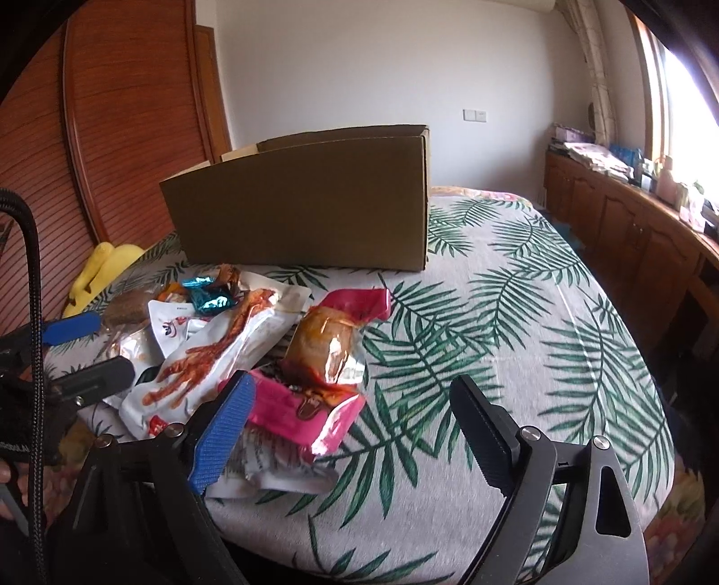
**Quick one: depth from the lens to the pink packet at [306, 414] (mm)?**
Roughly 117 mm.

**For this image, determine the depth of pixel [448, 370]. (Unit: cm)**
Approximately 16.1 cm.

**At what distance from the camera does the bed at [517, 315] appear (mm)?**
That's 190 mm.

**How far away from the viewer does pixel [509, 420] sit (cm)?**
Close to 7.3 cm.

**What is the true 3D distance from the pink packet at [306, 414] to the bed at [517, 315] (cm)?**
I get 17.2 cm.

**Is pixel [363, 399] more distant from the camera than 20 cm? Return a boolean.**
false

